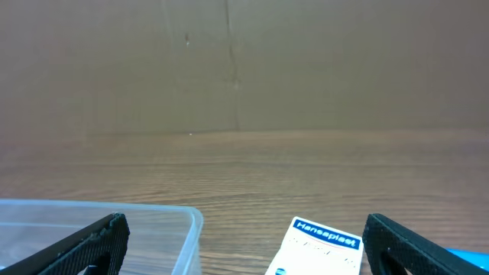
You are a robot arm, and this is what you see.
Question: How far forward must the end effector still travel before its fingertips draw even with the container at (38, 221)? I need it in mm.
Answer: 142

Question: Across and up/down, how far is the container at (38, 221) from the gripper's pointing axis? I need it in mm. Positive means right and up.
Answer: [-235, -135]

